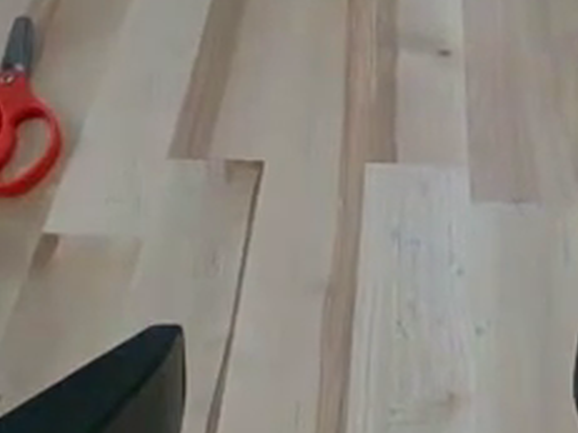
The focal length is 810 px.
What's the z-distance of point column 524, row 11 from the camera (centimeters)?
40 centimeters.
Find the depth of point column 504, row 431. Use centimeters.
27 centimeters.
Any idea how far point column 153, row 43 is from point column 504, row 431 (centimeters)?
26 centimeters.
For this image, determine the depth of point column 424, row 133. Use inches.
14 inches.
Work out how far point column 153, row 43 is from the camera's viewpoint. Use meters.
0.41 meters.
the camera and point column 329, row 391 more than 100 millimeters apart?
Yes.
